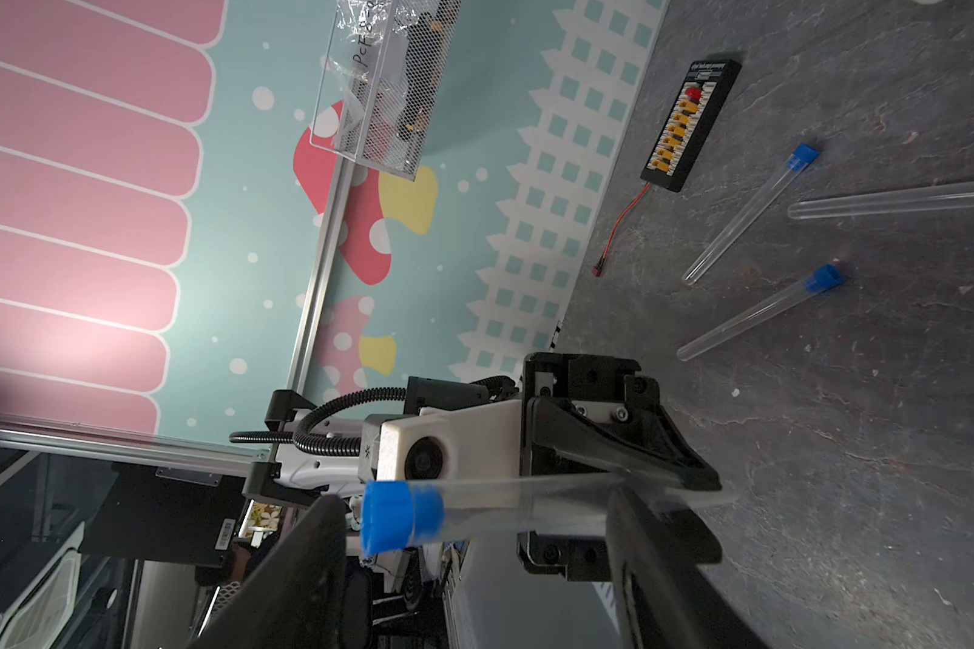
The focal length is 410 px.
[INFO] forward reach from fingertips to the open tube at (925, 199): 0.215 m
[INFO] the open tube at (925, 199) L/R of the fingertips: Right
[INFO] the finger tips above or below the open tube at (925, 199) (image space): Below
